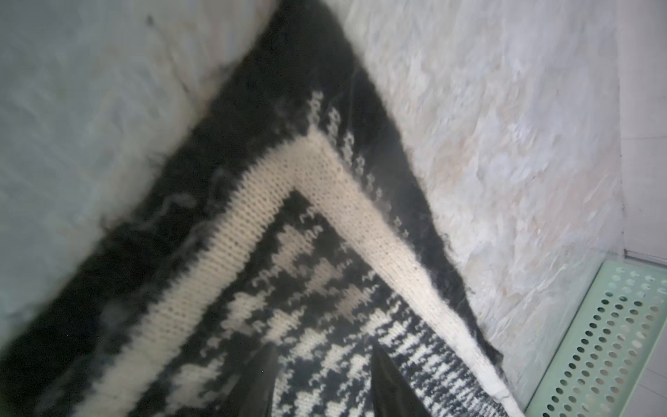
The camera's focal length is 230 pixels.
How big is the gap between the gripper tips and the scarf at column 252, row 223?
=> That's about 6cm.
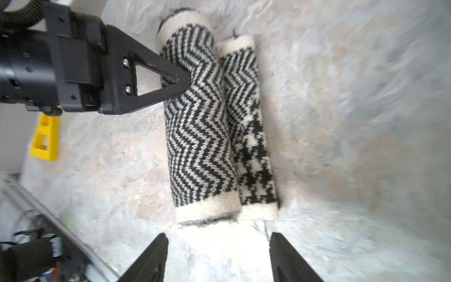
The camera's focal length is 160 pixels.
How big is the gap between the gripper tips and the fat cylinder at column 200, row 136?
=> That's about 10cm.
